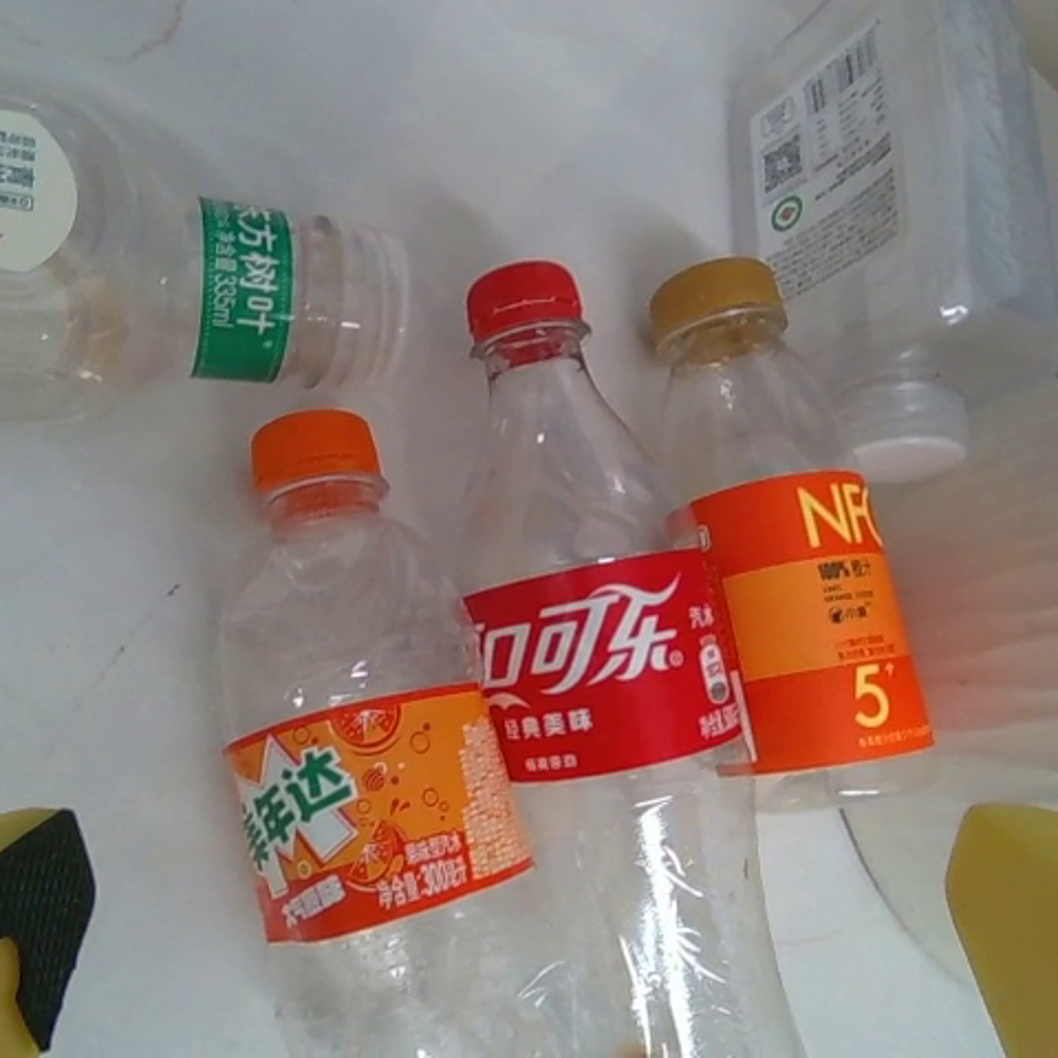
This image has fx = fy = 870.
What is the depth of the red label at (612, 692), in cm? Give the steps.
Physical size ≈ 4.5 cm
Endpoints: (584, 566), (629, 769)
Size in the image = sqrt((629 - 584)^2 + (769 - 566)^2) = 208 px
Distance = focal length * physical size / size in the image = 870 * 4.5 / 208 = 18.8 cm
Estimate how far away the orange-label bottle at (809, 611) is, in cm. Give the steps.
Physical size ≈ 7.4 cm
Endpoints: (777, 478), (847, 763)
Size in the image = sqrt((847 - 777)^2 + (763 - 478)^2) = 293 px
Distance = focal length * physical size / size in the image = 870 * 7.4 / 293 = 22.0 cm
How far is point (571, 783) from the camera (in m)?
0.189
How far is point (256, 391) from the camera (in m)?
0.225
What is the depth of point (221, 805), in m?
0.200
